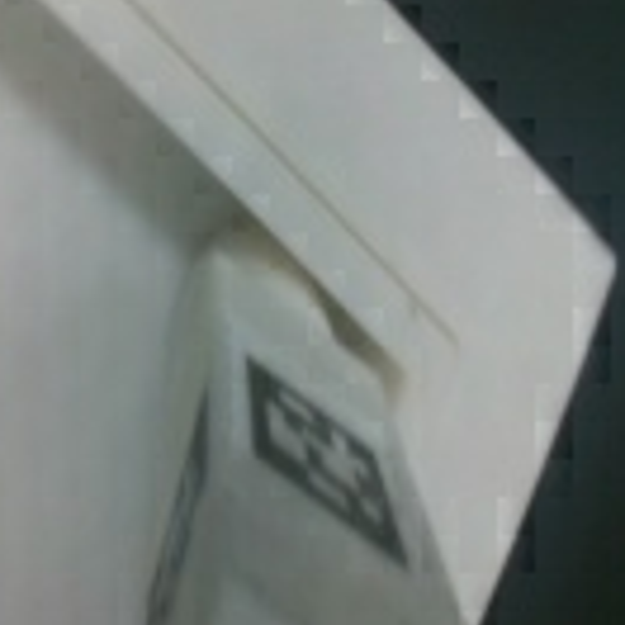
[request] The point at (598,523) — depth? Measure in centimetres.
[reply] About 17.4 cm.
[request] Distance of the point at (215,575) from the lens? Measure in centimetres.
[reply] About 6.2 cm.
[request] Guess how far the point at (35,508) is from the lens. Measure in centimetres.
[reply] About 15.3 cm.
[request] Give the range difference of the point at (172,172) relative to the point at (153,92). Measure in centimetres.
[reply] About 2.8 cm.
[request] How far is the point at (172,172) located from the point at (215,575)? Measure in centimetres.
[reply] About 9.1 cm.
